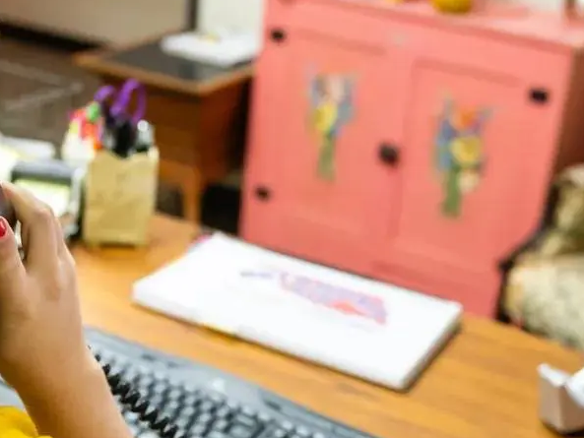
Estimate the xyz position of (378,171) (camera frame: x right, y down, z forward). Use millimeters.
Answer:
(246, -135, 3079)

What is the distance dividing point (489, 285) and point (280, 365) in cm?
183

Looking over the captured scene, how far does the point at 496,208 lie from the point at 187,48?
1.11m

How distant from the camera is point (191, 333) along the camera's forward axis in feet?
4.26

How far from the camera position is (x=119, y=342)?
122cm

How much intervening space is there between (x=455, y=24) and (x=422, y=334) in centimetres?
167

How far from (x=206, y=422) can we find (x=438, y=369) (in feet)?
1.08

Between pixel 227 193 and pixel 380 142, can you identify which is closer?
pixel 380 142

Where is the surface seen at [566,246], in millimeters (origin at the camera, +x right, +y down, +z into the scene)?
(675, 68, 2678)

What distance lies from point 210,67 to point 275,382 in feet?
7.00

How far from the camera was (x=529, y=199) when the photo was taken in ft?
9.39

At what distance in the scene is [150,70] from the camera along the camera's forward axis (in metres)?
3.14

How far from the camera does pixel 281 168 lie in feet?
10.7

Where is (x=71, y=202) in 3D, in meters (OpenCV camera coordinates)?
(-0.31, -0.02, 1.49)

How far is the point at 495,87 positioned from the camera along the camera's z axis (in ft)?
9.27

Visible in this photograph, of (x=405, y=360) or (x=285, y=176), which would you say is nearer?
(x=405, y=360)

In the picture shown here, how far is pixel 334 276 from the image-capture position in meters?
1.45

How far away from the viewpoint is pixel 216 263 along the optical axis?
1.44 metres

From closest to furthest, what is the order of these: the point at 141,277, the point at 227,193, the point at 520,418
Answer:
the point at 520,418, the point at 141,277, the point at 227,193

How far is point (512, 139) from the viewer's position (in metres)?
2.84

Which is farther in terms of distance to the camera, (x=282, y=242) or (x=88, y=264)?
(x=282, y=242)

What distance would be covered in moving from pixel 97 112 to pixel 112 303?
324mm

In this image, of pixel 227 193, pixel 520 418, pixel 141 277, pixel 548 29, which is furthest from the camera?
pixel 227 193
